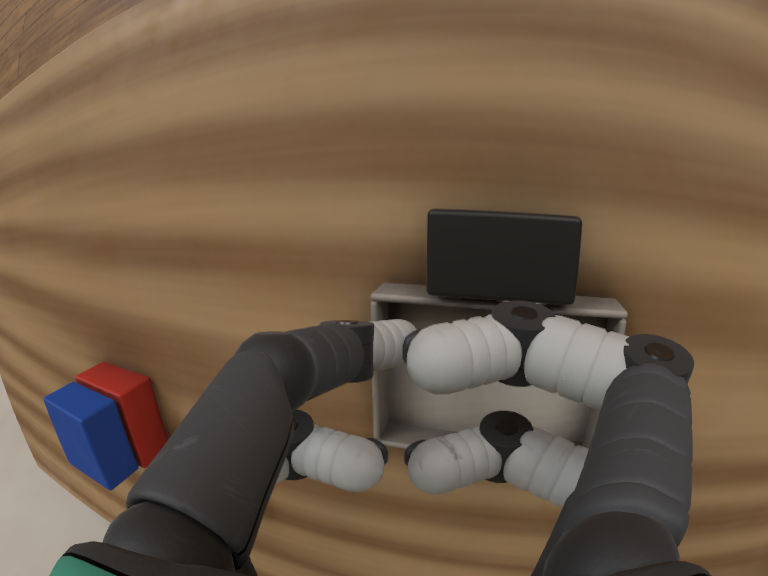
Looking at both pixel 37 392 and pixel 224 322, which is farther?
pixel 37 392

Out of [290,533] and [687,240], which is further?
[290,533]

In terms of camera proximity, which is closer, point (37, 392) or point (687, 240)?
point (687, 240)

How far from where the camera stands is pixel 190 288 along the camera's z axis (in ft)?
0.645

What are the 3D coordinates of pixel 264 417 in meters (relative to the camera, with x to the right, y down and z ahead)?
(-0.020, 0.022, 0.062)

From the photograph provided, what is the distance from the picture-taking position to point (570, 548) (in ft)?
0.123

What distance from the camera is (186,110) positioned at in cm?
17.0

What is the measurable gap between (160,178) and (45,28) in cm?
231.3

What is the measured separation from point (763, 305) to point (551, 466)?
13.0 centimetres

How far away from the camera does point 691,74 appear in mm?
105

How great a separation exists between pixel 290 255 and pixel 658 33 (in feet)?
0.602

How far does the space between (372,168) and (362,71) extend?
0.041 m

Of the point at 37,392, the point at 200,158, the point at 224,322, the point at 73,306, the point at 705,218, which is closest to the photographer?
the point at 705,218

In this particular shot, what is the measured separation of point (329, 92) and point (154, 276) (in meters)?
0.144

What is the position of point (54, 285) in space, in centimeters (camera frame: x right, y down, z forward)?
(-27.0, -0.2, 24.6)

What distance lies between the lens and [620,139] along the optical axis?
122mm

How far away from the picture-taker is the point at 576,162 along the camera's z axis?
0.130m

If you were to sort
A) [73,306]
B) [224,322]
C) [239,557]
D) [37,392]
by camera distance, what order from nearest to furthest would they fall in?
[239,557]
[224,322]
[73,306]
[37,392]

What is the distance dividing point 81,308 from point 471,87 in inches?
11.66

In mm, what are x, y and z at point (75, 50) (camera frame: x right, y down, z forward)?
(-219, -168, 184)

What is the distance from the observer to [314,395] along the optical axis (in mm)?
89

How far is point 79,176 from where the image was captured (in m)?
0.206

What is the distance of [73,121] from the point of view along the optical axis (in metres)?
0.198
